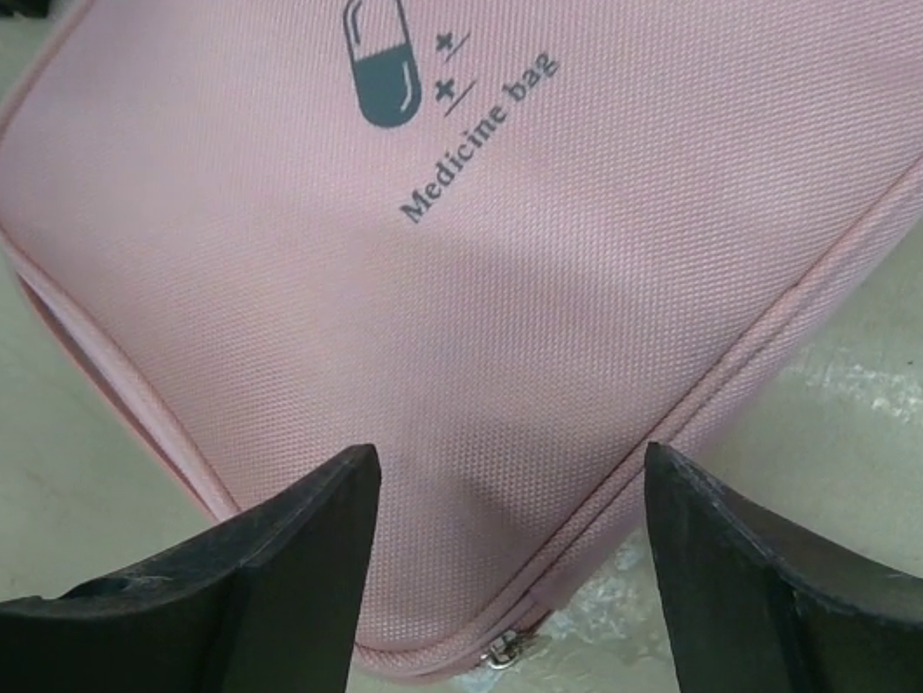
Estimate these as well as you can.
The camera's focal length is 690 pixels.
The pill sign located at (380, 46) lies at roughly 174 millimeters from the camera.
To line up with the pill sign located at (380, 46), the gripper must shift left.
